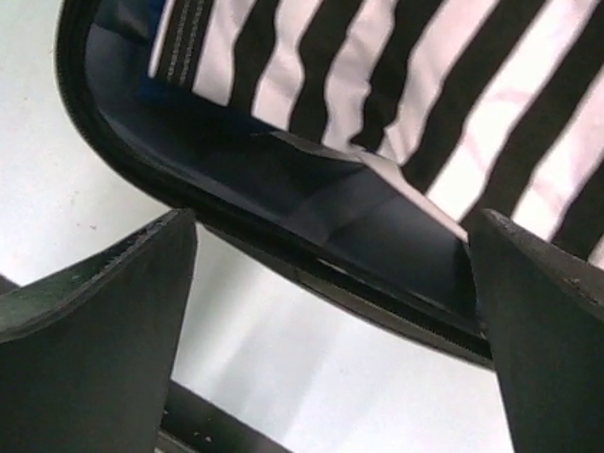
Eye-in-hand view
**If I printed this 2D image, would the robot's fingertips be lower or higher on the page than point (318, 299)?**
In the 2D image, the robot's fingertips appear higher than point (318, 299).

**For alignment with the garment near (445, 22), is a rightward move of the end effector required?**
yep

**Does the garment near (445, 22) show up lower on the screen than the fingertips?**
Nope.

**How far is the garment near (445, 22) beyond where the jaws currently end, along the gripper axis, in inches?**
About 4.9 in, forward only.

